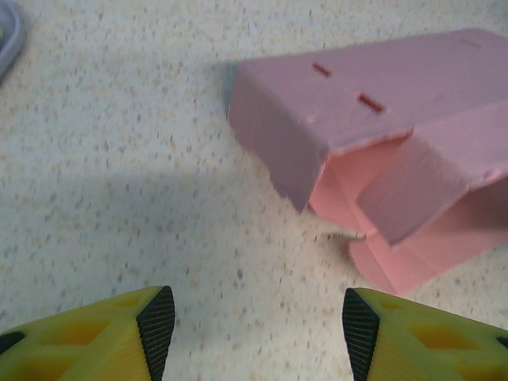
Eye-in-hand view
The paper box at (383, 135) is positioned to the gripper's right.
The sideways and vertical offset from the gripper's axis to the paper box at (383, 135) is 5.8 cm right and 3.0 cm up.
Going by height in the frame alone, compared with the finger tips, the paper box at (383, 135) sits higher.
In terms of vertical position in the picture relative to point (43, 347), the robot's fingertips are further up.
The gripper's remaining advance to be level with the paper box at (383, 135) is 7.4 cm.
